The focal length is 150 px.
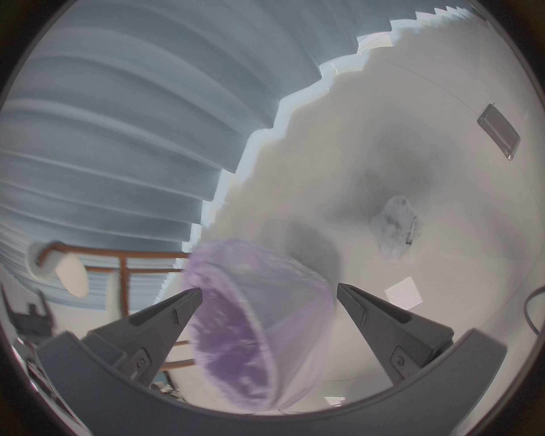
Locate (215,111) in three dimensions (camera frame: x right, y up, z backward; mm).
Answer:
(-182, 343, -392)

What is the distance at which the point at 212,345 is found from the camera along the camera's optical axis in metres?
0.20

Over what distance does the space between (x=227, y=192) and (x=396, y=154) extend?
1.949 ft

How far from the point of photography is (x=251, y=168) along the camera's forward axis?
20.55 inches

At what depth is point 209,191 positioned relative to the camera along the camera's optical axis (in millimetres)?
608

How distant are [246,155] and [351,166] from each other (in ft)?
1.32

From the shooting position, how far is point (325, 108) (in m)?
0.34

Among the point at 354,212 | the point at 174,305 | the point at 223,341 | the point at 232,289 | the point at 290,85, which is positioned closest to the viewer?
the point at 174,305

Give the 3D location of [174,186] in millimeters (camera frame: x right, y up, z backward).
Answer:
(-374, 118, -492)

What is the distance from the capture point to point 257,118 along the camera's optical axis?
41.3 cm

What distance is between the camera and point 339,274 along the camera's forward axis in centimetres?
28.7

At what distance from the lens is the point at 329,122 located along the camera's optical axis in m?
0.33

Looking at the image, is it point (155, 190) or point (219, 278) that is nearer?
point (219, 278)

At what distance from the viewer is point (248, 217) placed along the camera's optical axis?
501 millimetres

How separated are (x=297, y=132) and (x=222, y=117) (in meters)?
0.25

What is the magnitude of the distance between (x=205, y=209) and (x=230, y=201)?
21.5 cm

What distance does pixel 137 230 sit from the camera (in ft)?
1.93

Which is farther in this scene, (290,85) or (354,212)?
(290,85)

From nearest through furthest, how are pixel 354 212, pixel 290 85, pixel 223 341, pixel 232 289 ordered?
1. pixel 232 289
2. pixel 223 341
3. pixel 354 212
4. pixel 290 85

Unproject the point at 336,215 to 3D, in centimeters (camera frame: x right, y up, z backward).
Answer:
(14.2, 0.6, -30.7)

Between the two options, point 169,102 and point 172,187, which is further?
point 172,187

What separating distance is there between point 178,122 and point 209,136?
0.11 m

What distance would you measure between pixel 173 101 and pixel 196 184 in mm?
322
